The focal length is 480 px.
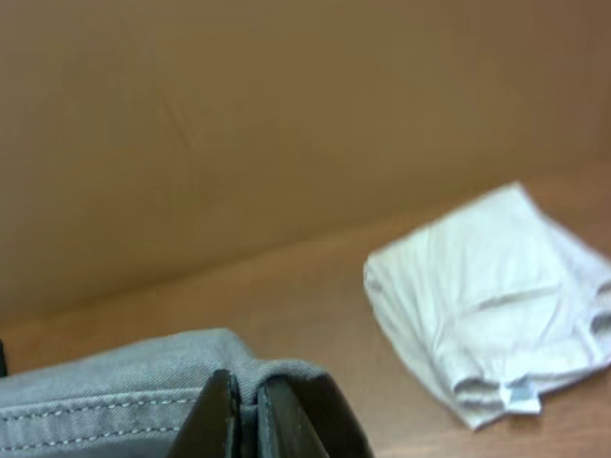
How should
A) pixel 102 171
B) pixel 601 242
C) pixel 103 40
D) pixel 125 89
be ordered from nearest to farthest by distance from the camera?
1. pixel 103 40
2. pixel 125 89
3. pixel 102 171
4. pixel 601 242

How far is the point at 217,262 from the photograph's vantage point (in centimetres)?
87.1

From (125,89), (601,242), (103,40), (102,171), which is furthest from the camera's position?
(601,242)

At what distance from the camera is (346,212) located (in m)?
0.84

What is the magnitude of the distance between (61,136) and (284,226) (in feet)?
1.27

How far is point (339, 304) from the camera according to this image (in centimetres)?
76.6

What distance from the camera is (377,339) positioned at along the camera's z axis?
0.71 m

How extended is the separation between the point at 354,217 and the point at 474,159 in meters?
0.21

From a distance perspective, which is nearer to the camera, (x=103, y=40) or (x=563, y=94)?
(x=103, y=40)

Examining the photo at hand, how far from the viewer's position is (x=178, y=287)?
0.87 m

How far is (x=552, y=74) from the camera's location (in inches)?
27.83

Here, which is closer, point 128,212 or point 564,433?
point 564,433

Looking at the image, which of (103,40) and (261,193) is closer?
(103,40)

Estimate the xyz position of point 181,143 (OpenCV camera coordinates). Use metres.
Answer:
(-0.176, -0.122, 0.663)

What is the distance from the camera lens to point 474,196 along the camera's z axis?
33.56 inches

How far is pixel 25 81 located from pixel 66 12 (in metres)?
0.11

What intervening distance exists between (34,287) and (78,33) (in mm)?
513

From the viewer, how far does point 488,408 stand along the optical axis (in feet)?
1.96

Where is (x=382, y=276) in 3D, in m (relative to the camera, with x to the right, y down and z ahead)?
(0.109, 0.068, 0.715)

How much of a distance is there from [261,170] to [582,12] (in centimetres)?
46.5

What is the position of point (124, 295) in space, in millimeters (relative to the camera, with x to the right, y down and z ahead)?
(-349, 128, 887)

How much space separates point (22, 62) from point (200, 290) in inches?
18.62

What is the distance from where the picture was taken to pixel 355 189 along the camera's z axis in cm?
79.9
